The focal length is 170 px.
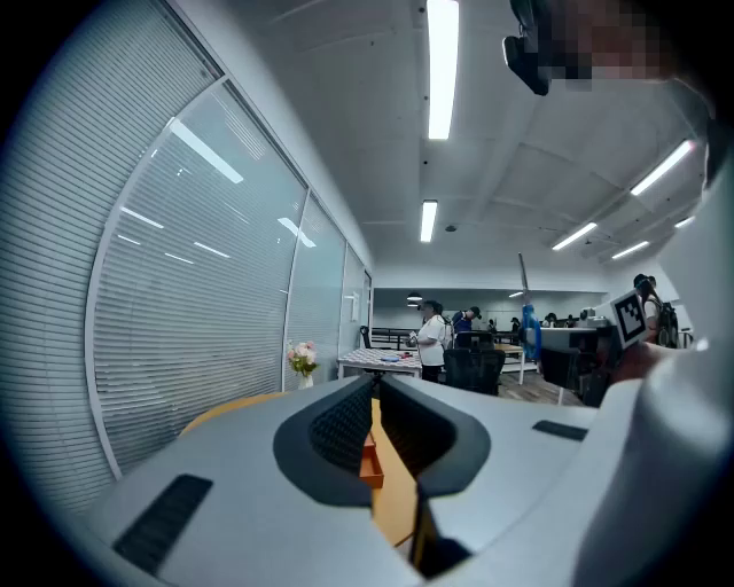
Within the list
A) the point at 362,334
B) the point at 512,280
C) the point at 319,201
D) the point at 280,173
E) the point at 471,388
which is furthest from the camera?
the point at 512,280

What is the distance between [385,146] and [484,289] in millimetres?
3880

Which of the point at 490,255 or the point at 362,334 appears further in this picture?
the point at 490,255

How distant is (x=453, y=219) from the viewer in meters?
3.748

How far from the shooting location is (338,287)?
2220mm

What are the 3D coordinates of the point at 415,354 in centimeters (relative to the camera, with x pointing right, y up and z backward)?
(70.5, -92.3, -245.5)

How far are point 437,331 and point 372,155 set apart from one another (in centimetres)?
274.2

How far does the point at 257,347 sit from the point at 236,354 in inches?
6.13

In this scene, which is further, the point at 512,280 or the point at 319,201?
the point at 512,280

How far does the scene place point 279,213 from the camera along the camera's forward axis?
1.087 m

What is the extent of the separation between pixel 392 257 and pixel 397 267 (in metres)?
0.305

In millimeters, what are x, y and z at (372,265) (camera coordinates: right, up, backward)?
(90, 677, -4171)

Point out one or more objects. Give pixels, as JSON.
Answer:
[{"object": "box", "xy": [368, 462]}]

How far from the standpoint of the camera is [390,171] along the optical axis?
2.463 meters

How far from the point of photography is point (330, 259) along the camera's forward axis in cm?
196.0

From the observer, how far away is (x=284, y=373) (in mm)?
1155

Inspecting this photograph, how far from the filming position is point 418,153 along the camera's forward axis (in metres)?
2.025

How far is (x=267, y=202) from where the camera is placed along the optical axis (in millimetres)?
964
